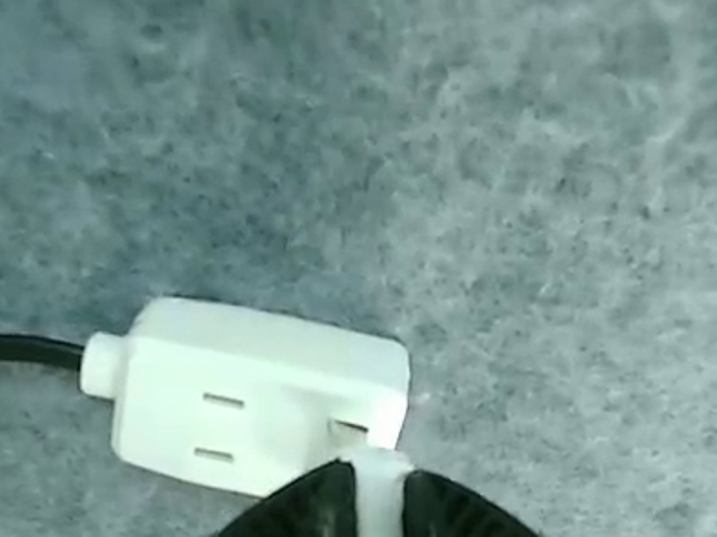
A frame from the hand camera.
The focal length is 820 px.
**Question:** Which one is closer up, the spot at (526, 62) or the spot at (441, 337)?
**Answer:** the spot at (526, 62)

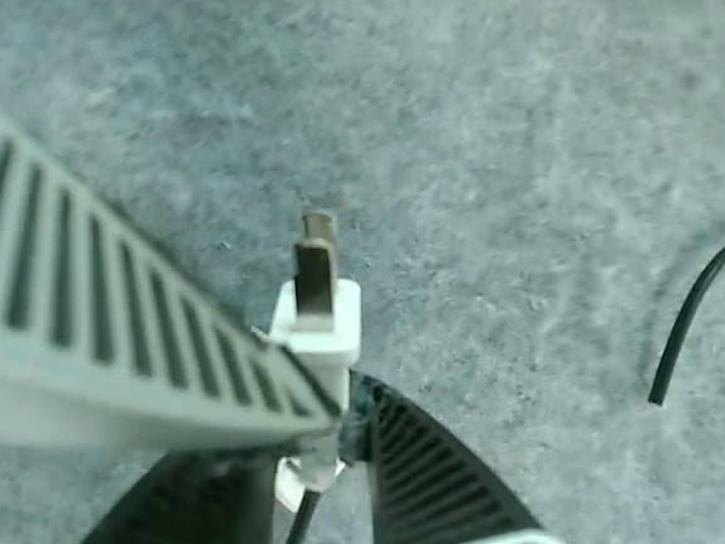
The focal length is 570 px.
**Question:** Which one is closer up, the spot at (8, 41) or the white plug at pixel (315, 312)?
**Answer:** the white plug at pixel (315, 312)

